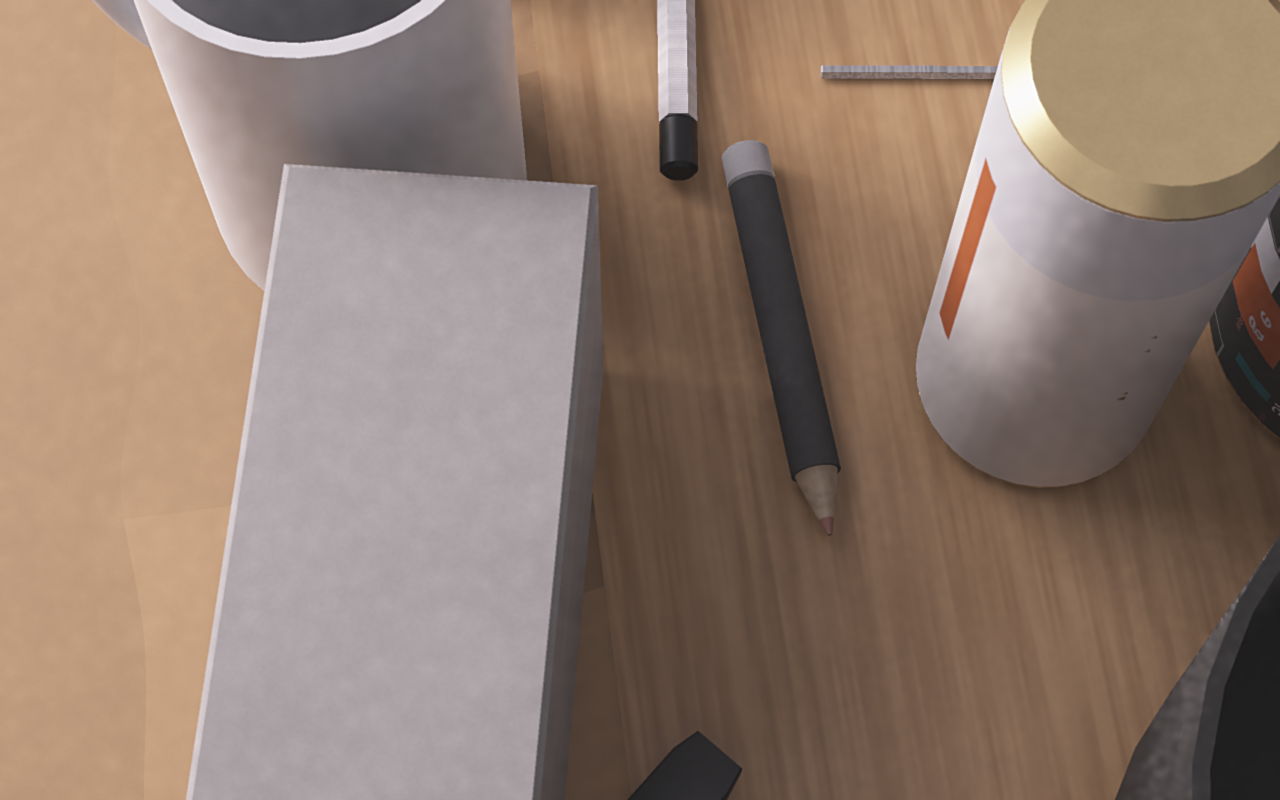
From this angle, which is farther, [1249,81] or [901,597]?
[901,597]

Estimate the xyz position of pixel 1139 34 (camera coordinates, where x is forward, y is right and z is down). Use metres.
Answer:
(0.378, 0.084, -0.061)

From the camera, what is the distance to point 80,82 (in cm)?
52.9

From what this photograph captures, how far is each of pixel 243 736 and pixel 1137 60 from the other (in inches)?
7.36

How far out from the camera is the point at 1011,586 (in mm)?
482

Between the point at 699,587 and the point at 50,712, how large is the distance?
0.453 ft

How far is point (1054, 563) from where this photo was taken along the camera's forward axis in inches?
19.04

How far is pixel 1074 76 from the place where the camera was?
14.77 inches

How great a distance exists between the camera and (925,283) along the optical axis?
0.51 metres

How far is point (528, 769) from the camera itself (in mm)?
377

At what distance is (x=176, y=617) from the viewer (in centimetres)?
47.9

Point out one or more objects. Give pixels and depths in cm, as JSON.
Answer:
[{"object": "pen", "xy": [783, 326], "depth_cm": 49.3}]

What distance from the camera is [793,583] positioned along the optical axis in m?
0.48

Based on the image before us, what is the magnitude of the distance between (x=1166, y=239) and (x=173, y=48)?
18.2 cm

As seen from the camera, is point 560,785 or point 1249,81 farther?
point 560,785

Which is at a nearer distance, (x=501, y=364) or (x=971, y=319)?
(x=501, y=364)

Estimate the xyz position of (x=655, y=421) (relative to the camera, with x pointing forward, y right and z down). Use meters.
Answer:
(0.496, 0.003, 0.005)

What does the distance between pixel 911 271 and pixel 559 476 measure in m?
0.14
